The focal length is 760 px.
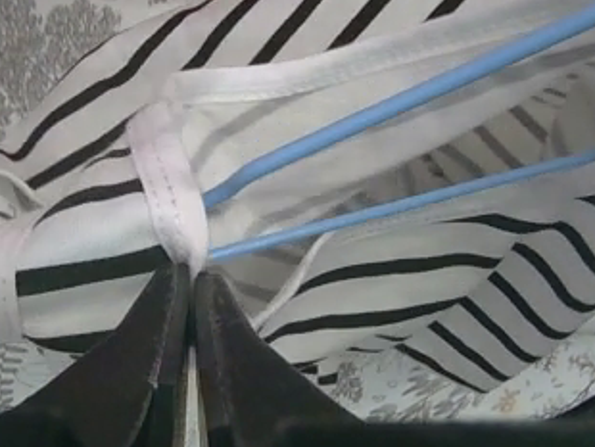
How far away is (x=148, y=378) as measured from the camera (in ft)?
0.288

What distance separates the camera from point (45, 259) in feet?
0.457

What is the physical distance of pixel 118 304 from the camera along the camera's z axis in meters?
0.144

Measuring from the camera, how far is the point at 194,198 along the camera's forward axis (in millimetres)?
145

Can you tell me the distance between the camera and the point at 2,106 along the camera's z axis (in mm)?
349

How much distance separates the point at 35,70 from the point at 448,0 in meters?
0.245

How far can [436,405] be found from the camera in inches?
16.99

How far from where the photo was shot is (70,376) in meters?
0.087

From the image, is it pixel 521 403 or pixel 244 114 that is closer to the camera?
pixel 244 114

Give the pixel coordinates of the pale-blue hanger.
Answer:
[482,64]

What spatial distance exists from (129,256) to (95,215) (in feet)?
0.035

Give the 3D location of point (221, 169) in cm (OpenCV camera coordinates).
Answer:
(-1.7, -1.2, 17.1)

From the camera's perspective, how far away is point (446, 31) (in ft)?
0.541

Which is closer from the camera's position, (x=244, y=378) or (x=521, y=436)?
(x=521, y=436)

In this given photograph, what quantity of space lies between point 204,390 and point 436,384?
0.362m

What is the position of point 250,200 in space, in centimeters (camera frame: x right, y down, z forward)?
(-1.1, -0.5, 17.7)

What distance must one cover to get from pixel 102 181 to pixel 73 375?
2.83 inches

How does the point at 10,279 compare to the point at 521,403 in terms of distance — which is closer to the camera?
the point at 10,279
